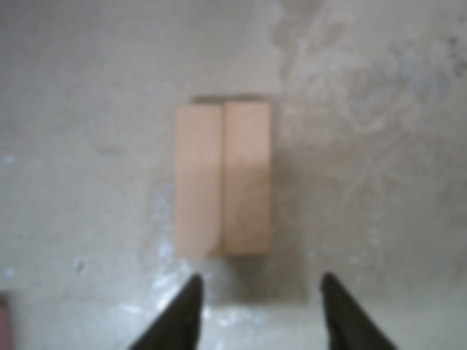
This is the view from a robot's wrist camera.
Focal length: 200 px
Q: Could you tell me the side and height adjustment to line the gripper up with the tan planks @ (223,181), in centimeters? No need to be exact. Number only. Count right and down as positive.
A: (-2, -4)
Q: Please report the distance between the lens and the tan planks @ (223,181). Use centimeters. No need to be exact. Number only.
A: 10
